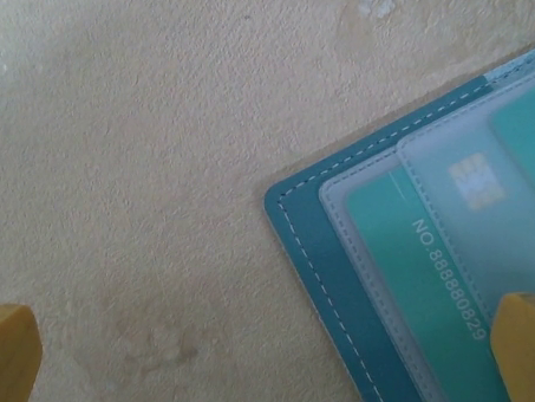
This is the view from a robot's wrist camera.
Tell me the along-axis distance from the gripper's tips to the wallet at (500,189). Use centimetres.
1.7 centimetres
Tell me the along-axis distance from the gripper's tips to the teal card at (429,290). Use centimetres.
0.8 centimetres
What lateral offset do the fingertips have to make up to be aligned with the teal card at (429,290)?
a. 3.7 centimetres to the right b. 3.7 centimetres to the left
a.
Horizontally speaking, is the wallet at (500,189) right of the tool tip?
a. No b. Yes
b.
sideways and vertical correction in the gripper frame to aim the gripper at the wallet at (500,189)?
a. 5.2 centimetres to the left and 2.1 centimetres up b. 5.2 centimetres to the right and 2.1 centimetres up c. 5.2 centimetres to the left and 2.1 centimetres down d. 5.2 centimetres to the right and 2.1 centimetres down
b.
